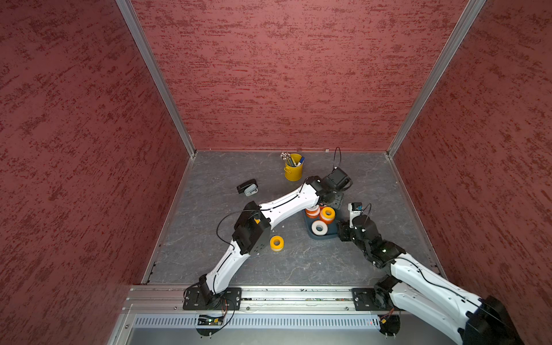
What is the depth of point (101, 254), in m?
0.646
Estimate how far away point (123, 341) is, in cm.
68.3
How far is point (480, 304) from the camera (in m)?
0.432
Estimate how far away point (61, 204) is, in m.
0.527
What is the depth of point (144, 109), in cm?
84.6
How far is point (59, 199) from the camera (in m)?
0.525
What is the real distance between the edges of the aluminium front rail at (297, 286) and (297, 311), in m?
0.080
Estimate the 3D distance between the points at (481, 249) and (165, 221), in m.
1.270
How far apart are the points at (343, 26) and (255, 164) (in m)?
0.743
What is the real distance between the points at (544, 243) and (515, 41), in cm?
57.0
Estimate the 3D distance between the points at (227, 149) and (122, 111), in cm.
58.7
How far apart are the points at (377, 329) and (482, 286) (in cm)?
38.4
